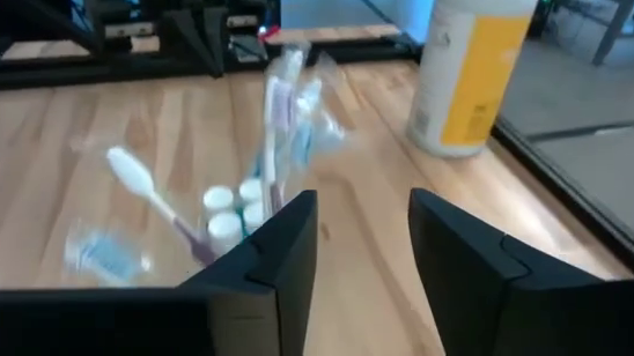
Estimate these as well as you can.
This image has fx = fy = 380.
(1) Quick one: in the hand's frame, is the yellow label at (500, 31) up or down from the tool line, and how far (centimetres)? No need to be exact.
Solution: It's 3 cm up.
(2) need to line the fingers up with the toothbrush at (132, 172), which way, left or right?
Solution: Looks like left.
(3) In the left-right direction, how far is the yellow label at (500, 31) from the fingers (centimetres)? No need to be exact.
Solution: Just about 16 cm to the right.
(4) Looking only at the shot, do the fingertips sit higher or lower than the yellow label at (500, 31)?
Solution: The fingertips are lower in the shot.
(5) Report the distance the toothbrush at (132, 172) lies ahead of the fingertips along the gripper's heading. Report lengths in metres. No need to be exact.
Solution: Around 0.08 m forward.
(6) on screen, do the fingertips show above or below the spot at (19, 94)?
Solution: The fingertips appear below the spot at (19, 94) in the photo.
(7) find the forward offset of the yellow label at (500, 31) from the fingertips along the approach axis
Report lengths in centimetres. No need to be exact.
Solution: 31 cm ahead.
